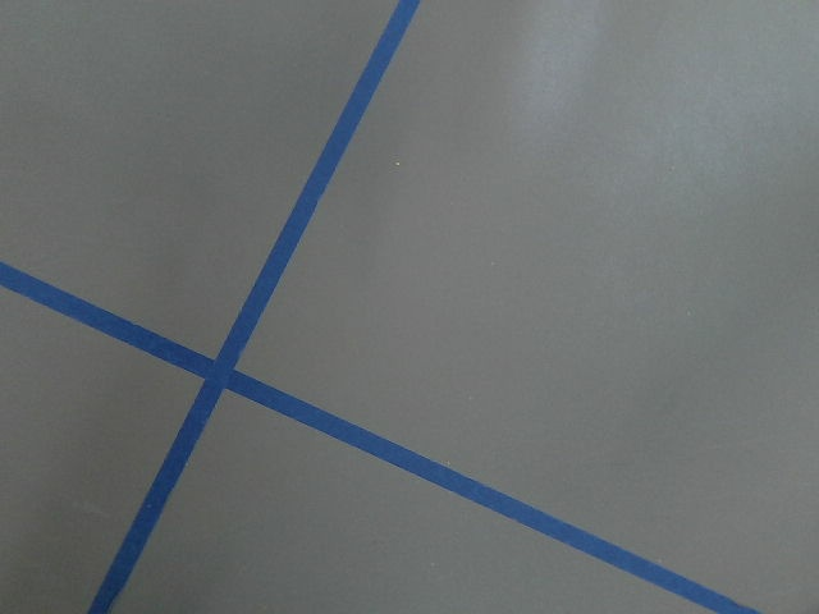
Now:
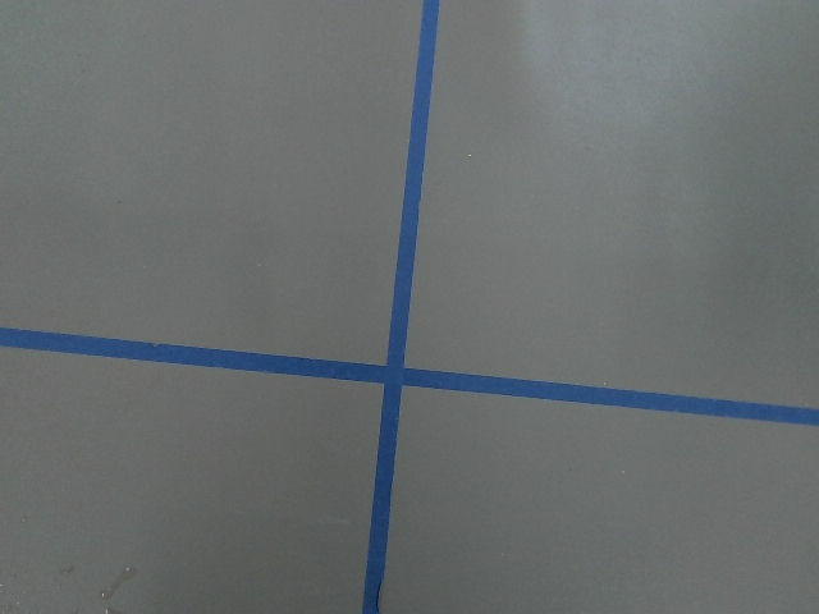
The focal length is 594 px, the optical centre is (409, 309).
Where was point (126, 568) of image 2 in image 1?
out of view
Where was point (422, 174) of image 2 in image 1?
[336, 165]
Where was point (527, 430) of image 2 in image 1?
[345, 484]
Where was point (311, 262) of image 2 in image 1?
[174, 217]
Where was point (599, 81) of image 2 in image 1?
[570, 135]
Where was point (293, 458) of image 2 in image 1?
[71, 425]
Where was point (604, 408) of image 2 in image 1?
[438, 490]
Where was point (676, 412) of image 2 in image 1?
[514, 521]
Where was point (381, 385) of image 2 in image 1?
[201, 380]
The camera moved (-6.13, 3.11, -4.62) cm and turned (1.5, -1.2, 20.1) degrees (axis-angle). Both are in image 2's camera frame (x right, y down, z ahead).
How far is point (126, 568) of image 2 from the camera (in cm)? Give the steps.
Match in image 1: out of view, so can't triangulate
Depth by eye: about 31.6 cm
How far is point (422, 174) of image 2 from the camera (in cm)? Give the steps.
Match in image 1: (336, 165)
Lens distortion: small
With the camera's turn undone = (336, 165) rotated by (-1.5, 1.2, -20.1) degrees = (307, 213)
Disparity in x = 307 - 422 = -115 px
Pixels from centre = 307 - 409 = -102 px
Depth = (focal length * move right - pixels from centre * move ahead) / disparity = (594 * (-6.13) - (-102) * (-4.62)) / (-115) = (-3641.22 - 471.24) / (-115) = -4112.46 / (-115) = 35.8 cm
